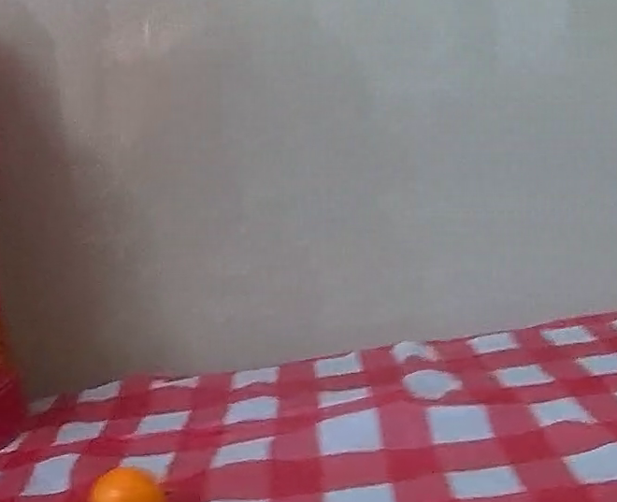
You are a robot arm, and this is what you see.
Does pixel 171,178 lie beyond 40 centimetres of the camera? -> yes
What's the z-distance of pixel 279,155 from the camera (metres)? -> 0.508 metres
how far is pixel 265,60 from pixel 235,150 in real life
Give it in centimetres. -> 7.0 centimetres
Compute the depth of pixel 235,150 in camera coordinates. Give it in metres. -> 0.507 metres
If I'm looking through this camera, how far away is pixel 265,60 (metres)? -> 0.499 metres
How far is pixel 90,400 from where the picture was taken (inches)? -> 18.6 inches
